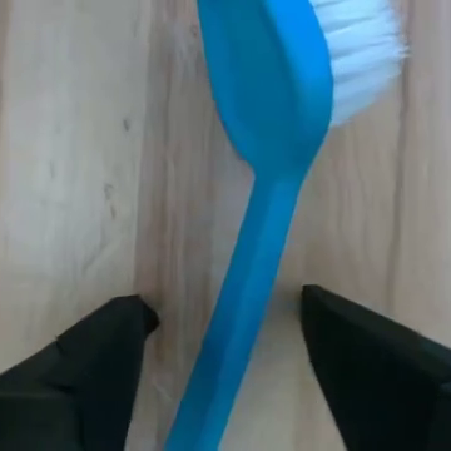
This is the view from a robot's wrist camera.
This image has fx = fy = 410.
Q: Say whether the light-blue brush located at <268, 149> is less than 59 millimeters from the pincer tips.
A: yes
